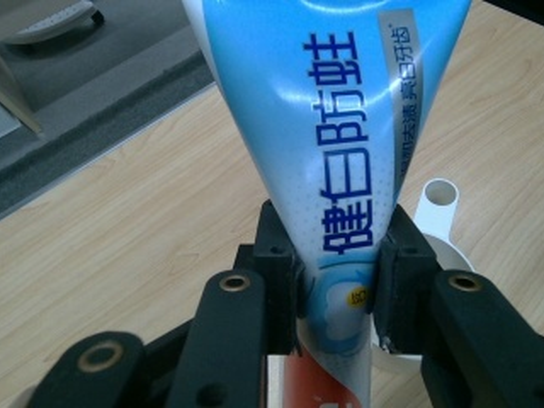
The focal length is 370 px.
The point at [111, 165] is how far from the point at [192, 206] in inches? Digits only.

5.0

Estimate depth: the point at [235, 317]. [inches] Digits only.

2.5

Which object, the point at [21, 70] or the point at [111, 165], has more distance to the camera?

point at [21, 70]

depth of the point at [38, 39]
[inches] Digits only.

66.8

